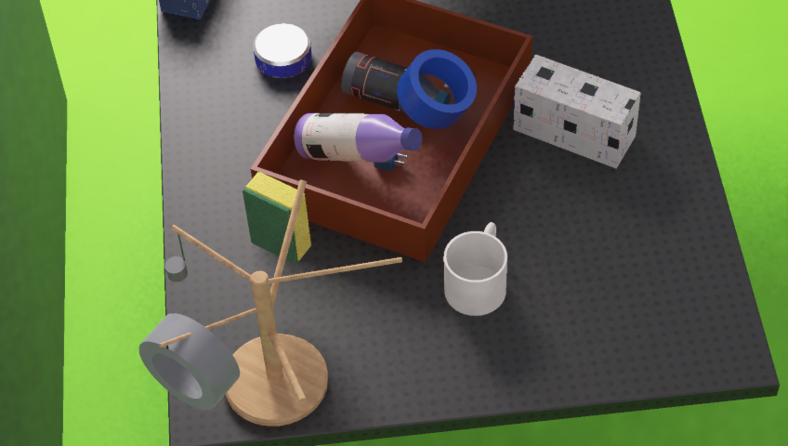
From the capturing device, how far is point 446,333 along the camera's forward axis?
227.6 centimetres

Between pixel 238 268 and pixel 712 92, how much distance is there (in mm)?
1548

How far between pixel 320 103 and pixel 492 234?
0.359 metres

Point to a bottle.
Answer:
[353,137]

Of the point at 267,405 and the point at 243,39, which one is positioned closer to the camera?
the point at 267,405

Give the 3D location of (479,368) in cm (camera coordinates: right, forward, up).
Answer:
(11.0, 224.1, -18.8)

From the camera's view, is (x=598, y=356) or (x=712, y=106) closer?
(x=598, y=356)

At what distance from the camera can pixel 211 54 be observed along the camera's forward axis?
259.4cm

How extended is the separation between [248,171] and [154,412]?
0.673 meters

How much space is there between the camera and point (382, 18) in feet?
8.522

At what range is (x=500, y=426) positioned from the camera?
9.576 feet

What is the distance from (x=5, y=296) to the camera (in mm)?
2551

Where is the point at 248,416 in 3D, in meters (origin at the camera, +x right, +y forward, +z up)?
(-0.184, 2.194, -0.245)

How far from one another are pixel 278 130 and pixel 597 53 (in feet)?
1.667

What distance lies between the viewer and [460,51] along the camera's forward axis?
2.577 metres

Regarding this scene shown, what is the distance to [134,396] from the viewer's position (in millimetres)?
2979

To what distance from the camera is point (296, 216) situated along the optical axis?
7.084 ft

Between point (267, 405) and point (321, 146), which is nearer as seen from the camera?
point (267, 405)
